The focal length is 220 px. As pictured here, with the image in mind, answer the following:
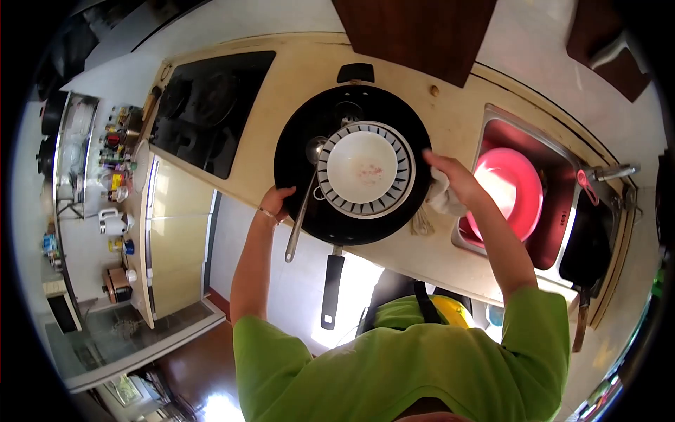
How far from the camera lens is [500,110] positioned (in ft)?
1.311

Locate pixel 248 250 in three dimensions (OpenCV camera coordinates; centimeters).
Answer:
(-17.5, 8.6, 36.9)

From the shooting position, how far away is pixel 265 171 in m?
0.563

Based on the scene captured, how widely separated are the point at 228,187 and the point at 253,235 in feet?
0.920

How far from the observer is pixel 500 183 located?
1.861 feet

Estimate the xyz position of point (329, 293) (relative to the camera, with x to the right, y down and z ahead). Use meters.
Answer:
(-0.027, 0.180, 0.413)

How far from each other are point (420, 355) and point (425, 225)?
28.6cm

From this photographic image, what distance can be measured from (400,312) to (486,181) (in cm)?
47.7

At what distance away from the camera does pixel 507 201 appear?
1.882ft

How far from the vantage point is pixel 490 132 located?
498 mm

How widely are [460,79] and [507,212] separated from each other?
0.473 m

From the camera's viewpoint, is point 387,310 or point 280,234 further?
point 280,234

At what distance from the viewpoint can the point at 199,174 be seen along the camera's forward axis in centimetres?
60.0

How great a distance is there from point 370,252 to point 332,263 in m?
0.101

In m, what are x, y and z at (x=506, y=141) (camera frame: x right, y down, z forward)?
(0.497, -0.191, 0.502)

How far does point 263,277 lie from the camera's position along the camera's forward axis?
36.5cm

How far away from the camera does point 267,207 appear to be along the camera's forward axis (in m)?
0.418

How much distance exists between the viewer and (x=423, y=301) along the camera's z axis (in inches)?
17.80

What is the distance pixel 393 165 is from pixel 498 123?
1.365 ft
